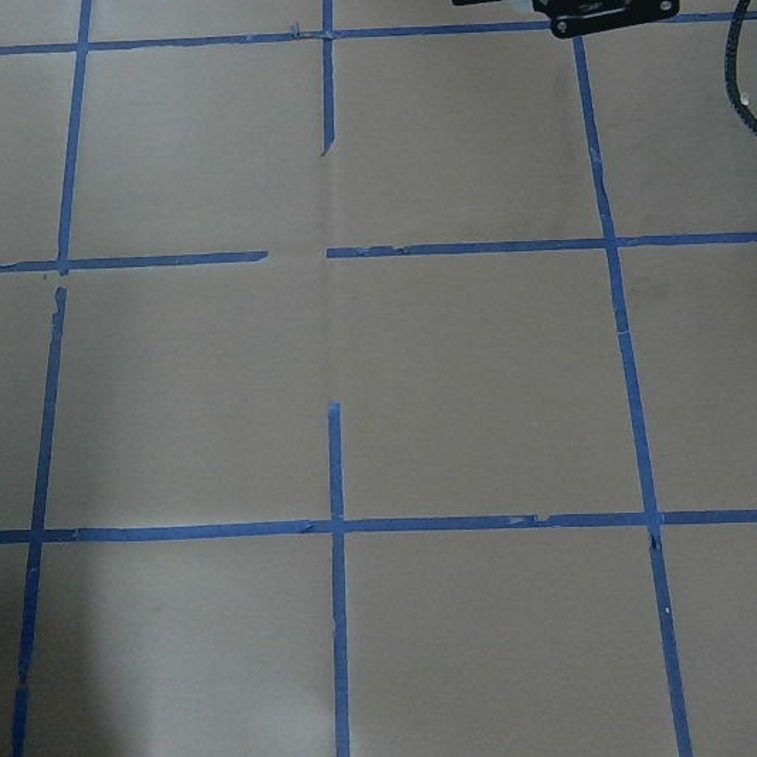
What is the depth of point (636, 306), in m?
0.847
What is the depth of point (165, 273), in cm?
88.2
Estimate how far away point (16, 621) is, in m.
0.770
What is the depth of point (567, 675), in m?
0.735
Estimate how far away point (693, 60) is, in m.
0.951
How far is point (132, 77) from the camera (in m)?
0.977
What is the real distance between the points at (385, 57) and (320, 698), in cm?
57.5
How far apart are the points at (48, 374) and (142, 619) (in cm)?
22.2
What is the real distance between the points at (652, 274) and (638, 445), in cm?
15.4
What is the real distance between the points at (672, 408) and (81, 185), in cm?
55.8
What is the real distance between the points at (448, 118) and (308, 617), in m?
0.466
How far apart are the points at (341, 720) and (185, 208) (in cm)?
45.0
